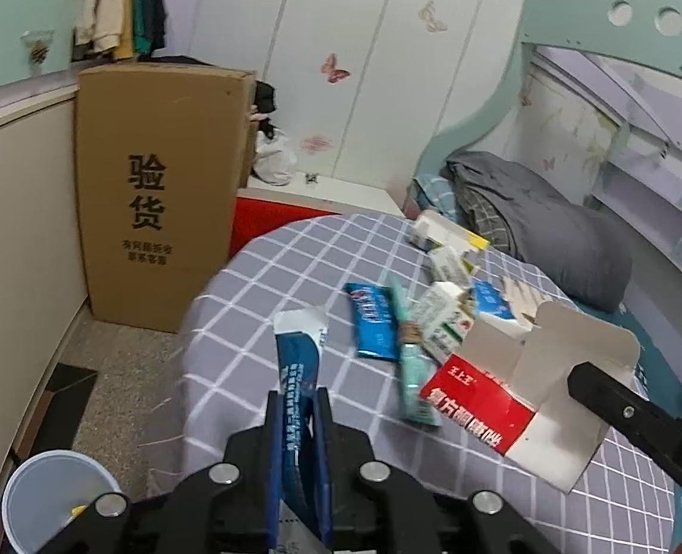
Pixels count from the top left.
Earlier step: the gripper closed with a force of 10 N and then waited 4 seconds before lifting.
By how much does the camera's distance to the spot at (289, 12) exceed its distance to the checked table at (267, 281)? about 34.8 in
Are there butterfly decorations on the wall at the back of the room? Yes, there are.
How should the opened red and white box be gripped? Hold it gently by a flap or edge so the thin cardboard doesn't get crushed.
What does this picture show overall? Black grippers work over a cloth-covered table holding small boxes and packets, in a bedroom with a bed and a tall cardboard box.
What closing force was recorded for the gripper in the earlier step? 10 N
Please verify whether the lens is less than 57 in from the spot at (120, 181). yep
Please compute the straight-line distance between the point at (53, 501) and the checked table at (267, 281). about 27.7 in
